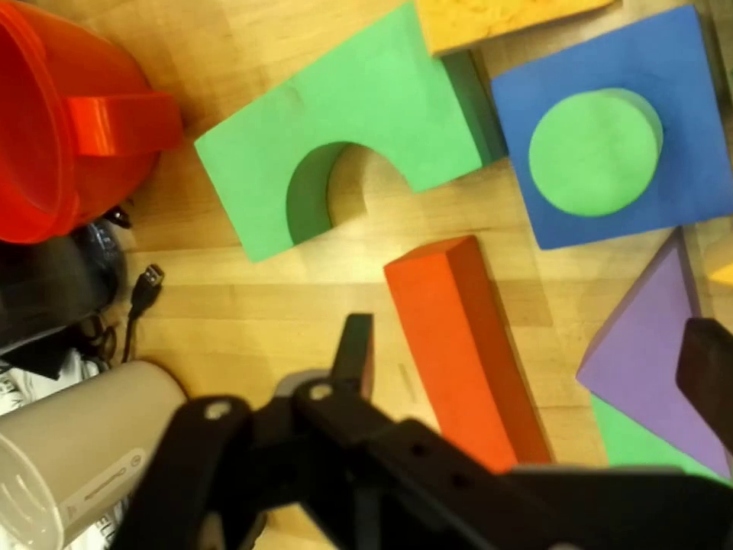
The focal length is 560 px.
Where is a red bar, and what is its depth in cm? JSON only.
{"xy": [456, 352], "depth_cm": 27.1}
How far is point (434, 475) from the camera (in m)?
0.084
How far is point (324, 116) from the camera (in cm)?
26.3
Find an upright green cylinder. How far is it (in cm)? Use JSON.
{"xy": [594, 156], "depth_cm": 17.0}
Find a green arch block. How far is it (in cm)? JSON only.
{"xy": [365, 100], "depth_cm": 25.1}
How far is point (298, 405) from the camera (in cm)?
11.0
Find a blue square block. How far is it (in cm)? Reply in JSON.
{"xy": [689, 183], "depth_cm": 20.1}
